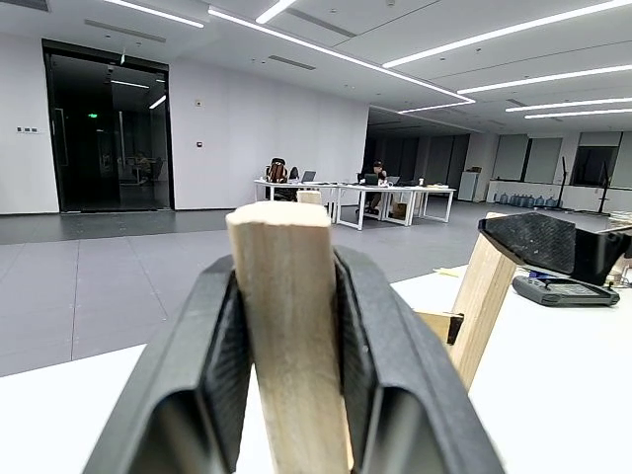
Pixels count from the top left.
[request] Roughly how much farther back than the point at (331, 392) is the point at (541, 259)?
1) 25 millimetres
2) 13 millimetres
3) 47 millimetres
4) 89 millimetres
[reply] 4
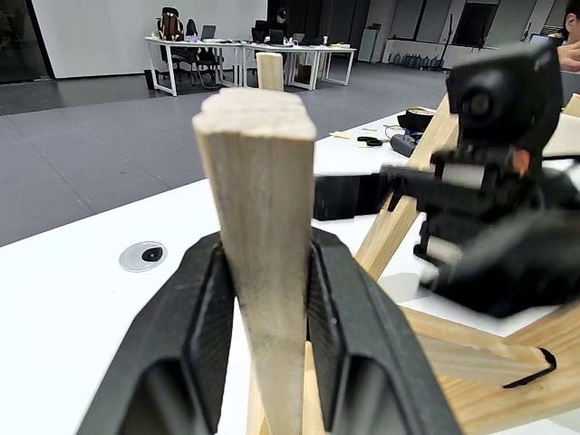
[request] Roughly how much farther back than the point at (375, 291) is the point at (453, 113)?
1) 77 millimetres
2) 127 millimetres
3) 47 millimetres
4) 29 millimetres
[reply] 1
